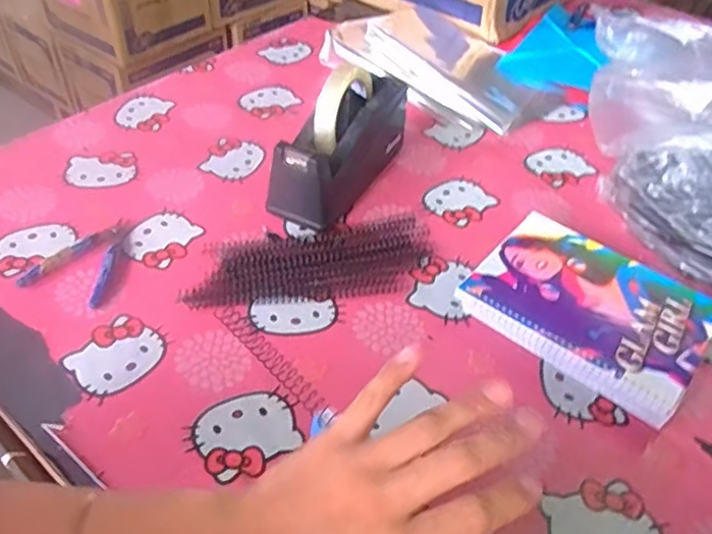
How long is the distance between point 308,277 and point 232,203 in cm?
15.3

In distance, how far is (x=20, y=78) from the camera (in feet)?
7.808

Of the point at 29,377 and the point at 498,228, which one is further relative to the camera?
the point at 498,228

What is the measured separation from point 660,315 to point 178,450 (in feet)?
1.406

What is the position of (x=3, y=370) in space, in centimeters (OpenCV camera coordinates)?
(-29.9, 8.8, 53.9)

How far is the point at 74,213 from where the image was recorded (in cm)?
69.4

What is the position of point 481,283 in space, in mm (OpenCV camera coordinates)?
(116, 16, 587)

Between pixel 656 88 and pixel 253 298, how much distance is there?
1.409 ft

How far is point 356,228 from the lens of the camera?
0.692 m

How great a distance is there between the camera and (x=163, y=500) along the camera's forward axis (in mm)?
311

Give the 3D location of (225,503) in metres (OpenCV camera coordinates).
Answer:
(-0.062, 0.113, 0.303)

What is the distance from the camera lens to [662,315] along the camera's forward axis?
0.568 metres

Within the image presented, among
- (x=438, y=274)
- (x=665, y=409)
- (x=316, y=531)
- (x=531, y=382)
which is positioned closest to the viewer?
(x=316, y=531)

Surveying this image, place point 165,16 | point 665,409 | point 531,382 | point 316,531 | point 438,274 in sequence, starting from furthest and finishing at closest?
point 165,16 > point 438,274 > point 531,382 > point 665,409 > point 316,531

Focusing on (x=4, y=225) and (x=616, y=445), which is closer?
(x=616, y=445)

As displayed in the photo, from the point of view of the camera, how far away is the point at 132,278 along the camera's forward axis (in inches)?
24.66

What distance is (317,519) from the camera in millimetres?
288

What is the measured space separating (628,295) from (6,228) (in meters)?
0.629

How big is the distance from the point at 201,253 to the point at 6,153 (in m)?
0.305

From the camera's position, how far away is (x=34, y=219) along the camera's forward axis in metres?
0.685

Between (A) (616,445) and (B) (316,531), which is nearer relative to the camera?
(B) (316,531)

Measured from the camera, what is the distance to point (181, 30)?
6.725 ft

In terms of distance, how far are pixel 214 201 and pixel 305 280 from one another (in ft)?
0.570
